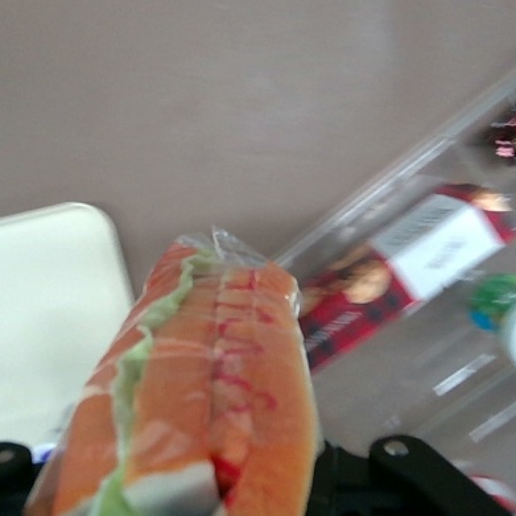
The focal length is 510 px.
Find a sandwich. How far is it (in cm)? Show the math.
Pixel: (193, 399)
Edges: (99, 363), (313, 473)
Apparent size = √((313 - 99)² + (473 - 363)²) = 241 px
Real size ≈ 4.5 cm
Distance = focal length · real size / apparent size = 510 · 4.5 / 241 = 9.5 cm
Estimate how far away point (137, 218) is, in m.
0.495
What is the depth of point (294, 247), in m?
0.491
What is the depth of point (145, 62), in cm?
47.4
